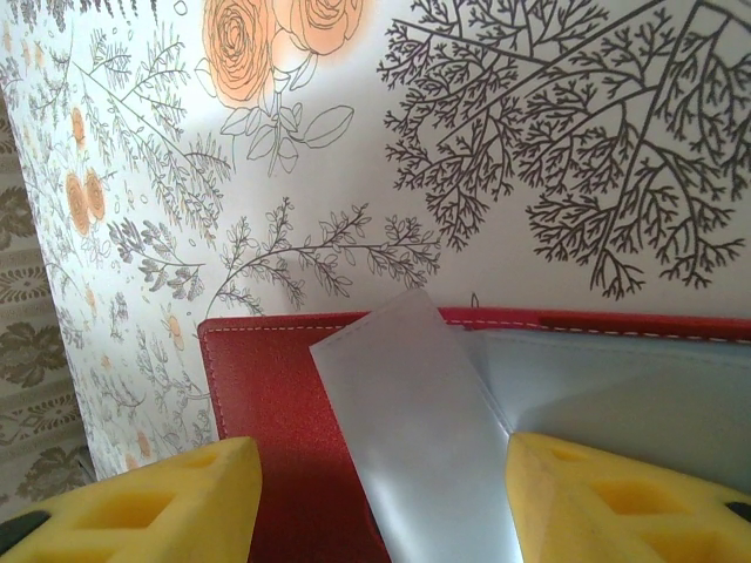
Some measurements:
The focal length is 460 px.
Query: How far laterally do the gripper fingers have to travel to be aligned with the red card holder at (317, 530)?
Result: The TCP must translate sideways to align with the red card holder at (317, 530), by 0.8 in left.
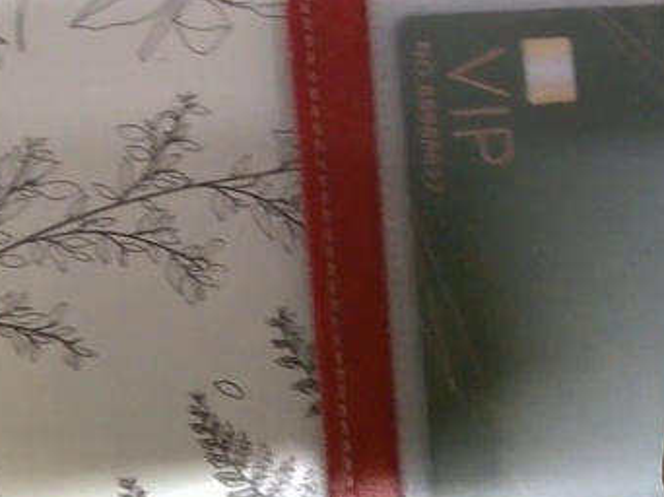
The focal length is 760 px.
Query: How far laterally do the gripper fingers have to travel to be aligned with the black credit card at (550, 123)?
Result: The TCP must translate sideways to align with the black credit card at (550, 123), by 1.4 in right.
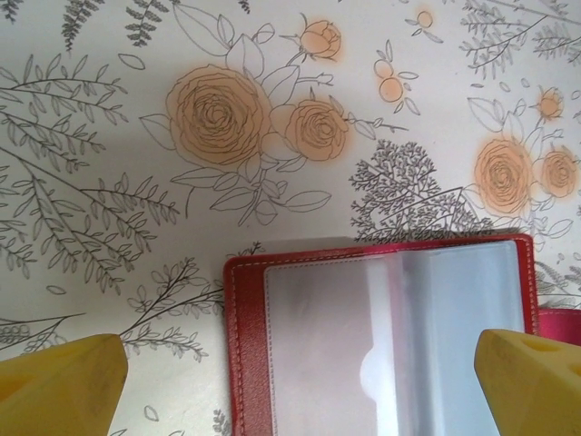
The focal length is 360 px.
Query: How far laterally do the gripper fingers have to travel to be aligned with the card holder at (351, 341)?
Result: The TCP must translate sideways to align with the card holder at (351, 341), by 0.9 in right.
